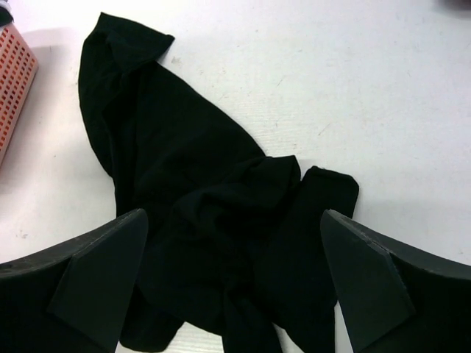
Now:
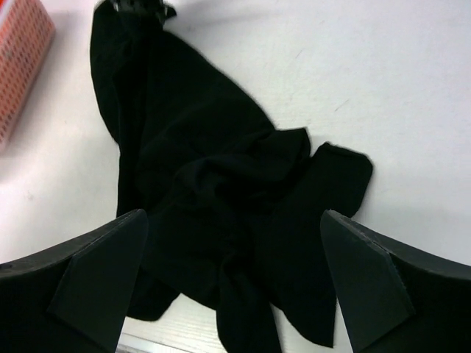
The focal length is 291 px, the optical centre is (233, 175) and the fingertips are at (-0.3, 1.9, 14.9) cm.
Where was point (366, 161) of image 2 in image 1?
[353, 182]
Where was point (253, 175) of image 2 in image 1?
[249, 204]
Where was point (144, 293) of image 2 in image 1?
[150, 326]
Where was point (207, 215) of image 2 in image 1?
[206, 244]
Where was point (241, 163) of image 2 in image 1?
[237, 193]
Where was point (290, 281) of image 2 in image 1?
[291, 302]
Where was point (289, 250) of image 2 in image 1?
[288, 272]
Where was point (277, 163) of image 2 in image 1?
[270, 190]
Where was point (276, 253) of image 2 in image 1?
[276, 276]
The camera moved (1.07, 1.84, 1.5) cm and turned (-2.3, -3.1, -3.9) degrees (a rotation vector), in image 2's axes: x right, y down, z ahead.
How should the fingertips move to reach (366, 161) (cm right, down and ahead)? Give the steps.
Match in image 1: (353, 182)
Lens distortion: small
With the camera's turn undone = (353, 182) rotated by (2.3, 3.1, 3.9) degrees = (371, 179)
Shift in y = 179 - 161 = 18 px
Pixels from centre = 179 - 175 = 4 px
Depth = (focal length * move down - pixels from centre * move ahead) / shift = (291 * 1.84 - 4 * 1.5) / 18 = (535.44 - 6) / 18 = 529.44 / 18 = 29.4 cm
Right of the camera = (x - centre x) * depth / focal length = (366 - 233) * 29.4 / 291 = 13.4 cm
Down from the camera = (y - centre y) * depth / focal length = (161 - 175) * 29.4 / 291 = -1.4 cm
Offset = (right, down, depth) - fingertips = (13.4, -1.4, 29.4) - (-0.3, 1.9, 14.9) = (13.7, -3.3, 14.5) cm
Between the fingers? no
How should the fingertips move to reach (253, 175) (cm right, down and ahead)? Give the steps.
Match in image 1: (249, 204)
Lens distortion: small
With the camera's turn undone = (249, 204) rotated by (2.3, 3.1, 3.9) degrees = (263, 194)
Shift in y = 194 - 175 = 19 px
Pixels from centre = 194 - 175 = 19 px
Depth = (focal length * move down - pixels from centre * move ahead) / shift = (291 * 1.84 - 19 * 1.5) / 19 = (535.44 - 28.5) / 19 = 506.94 / 19 = 26.7 cm
Right of the camera = (x - centre x) * depth / focal length = (253 - 233) * 26.7 / 291 = 1.8 cm
Down from the camera = (y - centre y) * depth / focal length = (175 - 175) * 26.7 / 291 = 0.0 cm
Offset = (right, down, depth) - fingertips = (1.8, 0.0, 26.7) - (-0.3, 1.9, 14.9) = (2.1, -1.9, 11.8) cm
Between the fingers? no
